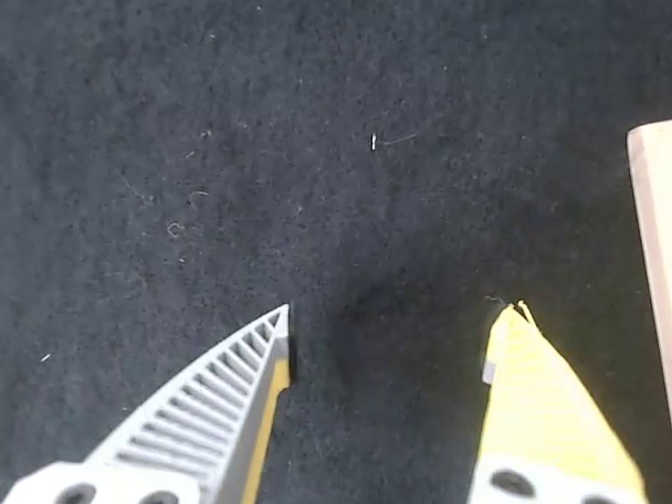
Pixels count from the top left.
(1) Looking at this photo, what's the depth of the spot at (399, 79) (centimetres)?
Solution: 14.0
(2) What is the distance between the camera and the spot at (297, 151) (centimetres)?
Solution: 14.3
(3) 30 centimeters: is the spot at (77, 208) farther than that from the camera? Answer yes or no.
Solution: no
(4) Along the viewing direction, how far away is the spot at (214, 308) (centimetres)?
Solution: 14.5
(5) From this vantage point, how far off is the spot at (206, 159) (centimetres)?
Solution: 14.5
